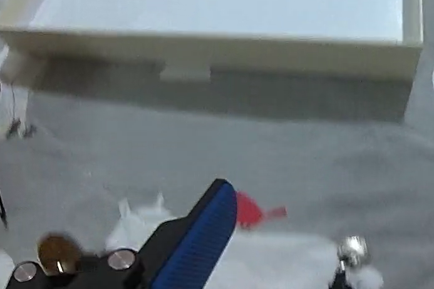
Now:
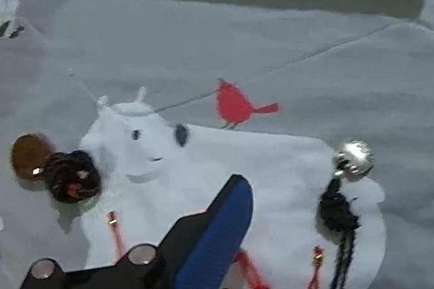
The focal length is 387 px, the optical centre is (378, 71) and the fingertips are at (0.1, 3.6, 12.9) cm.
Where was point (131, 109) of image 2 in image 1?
[151, 214]
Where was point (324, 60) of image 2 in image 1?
[323, 168]
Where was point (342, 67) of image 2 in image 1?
[340, 173]
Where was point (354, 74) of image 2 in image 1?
[350, 178]
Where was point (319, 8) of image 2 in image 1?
[315, 118]
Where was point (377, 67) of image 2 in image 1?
[369, 171]
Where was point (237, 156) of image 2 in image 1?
[253, 253]
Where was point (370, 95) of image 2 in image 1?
[365, 196]
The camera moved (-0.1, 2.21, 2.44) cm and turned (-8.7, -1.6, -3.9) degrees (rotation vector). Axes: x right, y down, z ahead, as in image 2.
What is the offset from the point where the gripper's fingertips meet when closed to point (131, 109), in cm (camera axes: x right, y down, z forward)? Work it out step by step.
In image 1: (151, 214)
Lens distortion: too large to triangulate
Estimated depth ≈ 15.3 cm
Right of the camera ≈ -11.5 cm
Down from the camera ≈ 1.8 cm
From the fingertips = (right, down, depth) - fingertips = (-11.5, 1.8, 15.3) - (0.1, 3.6, 12.9) = (-11.6, -1.8, 2.4) cm
Is that point where the fingertips would close? no
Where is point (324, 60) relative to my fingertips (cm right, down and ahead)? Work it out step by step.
In image 1: (323, 168)
Lens distortion: small
Corrected for the turn = (323, 168) rotated by (8.7, 1.6, 3.9) degrees = (331, 104)
Shift in y = 104 - 60 = 44 px
Pixels from centre = 104 - 71 = 33 px
Depth = (focal length * move down - pixels from centre * move ahead) / shift = (387 * 2.21 - 33 * 2.44) / 44 = (855.27 - 80.52) / 44 = 774.75 / 44 = 17.6 cm
Right of the camera = (x - centre x) * depth / focal length = (324 - 378) * 17.6 / 387 = -2.5 cm
Down from the camera = (y - centre y) * depth / focal length = (60 - 71) * 17.6 / 387 = -0.5 cm
From the fingertips = (right, down, depth) - fingertips = (-2.5, -0.5, 17.6) - (0.1, 3.6, 12.9) = (-2.6, -4.1, 4.7) cm
Is that point where the fingertips would close? no
